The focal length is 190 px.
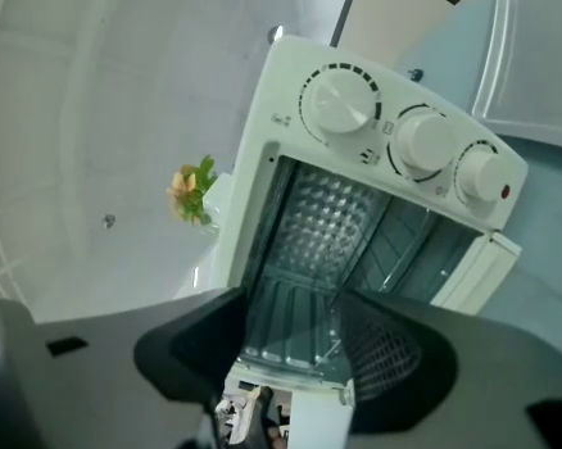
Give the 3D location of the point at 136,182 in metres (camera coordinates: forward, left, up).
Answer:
(2.700, 2.364, 0.604)

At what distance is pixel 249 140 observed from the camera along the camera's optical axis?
118 millimetres

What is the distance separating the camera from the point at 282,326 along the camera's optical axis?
35.7 cm

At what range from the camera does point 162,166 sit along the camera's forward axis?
307.4cm

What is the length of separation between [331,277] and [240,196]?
0.399m

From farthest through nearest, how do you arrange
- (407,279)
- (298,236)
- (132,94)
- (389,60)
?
(132,94)
(389,60)
(298,236)
(407,279)

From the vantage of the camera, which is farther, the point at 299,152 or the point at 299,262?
the point at 299,262

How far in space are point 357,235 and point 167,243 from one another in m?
3.469

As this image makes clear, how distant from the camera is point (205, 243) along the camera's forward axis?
12.451ft

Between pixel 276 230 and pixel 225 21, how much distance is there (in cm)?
438.7

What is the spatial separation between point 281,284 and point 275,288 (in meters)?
0.021

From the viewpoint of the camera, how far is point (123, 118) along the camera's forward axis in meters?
2.012

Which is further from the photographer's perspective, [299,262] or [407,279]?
[299,262]

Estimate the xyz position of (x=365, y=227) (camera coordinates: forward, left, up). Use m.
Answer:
(0.391, -0.178, -0.010)

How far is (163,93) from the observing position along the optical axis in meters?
2.365

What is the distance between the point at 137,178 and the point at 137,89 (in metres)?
1.396

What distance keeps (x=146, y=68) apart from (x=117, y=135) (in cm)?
103.7

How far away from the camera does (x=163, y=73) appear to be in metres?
2.153

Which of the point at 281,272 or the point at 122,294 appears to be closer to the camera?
the point at 281,272

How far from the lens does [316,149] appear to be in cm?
11.6

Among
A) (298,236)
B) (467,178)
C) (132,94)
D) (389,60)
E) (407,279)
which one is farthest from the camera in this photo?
(132,94)

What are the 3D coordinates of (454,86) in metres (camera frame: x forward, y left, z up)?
(0.217, -0.319, 0.239)

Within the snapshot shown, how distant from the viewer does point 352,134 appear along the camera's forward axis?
0.354ft
